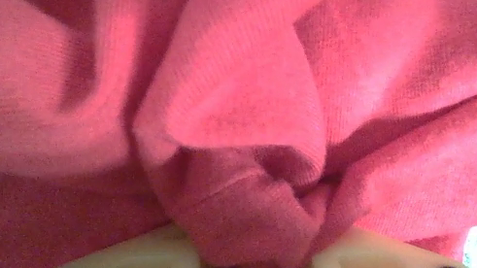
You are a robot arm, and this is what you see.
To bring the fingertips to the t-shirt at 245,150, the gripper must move 0.1in to the left, 1.3in up and 0.5in back.
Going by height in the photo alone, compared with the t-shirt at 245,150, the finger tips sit lower.
